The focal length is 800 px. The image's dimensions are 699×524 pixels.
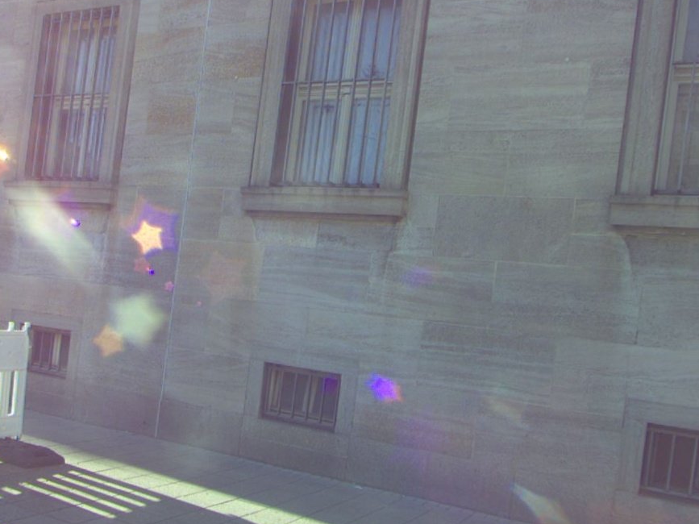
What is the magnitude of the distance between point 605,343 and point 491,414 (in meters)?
1.04

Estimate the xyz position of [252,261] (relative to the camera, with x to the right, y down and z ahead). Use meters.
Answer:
(-0.98, 0.00, 7.88)

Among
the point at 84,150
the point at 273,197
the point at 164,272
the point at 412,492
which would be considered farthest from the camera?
the point at 84,150

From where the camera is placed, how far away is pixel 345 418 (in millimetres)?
7301

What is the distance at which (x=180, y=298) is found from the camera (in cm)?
817

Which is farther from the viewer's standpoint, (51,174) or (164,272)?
(51,174)

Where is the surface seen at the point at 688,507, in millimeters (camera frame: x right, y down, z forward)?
(2470, 1763, 6218)

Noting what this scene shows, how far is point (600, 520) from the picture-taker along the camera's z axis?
638 centimetres

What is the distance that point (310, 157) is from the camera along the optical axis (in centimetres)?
815

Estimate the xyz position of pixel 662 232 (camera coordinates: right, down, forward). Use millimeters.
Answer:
(2323, -195, 6488)

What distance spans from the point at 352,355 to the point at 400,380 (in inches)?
19.4

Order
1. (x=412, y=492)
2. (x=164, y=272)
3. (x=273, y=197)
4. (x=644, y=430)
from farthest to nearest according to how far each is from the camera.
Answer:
(x=164, y=272) → (x=273, y=197) → (x=412, y=492) → (x=644, y=430)

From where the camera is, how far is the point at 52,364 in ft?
29.3

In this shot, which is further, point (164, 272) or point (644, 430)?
point (164, 272)

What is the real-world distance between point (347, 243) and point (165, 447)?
2.63 m

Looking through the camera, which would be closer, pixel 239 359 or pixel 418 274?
pixel 418 274

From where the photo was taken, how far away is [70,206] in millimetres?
8846

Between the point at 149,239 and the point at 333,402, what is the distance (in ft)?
8.65

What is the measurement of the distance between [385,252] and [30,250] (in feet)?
14.5

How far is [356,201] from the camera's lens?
24.3 feet

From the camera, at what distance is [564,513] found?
6498 mm

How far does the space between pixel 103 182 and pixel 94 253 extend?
76 cm

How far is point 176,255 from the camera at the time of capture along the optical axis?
27.0 feet
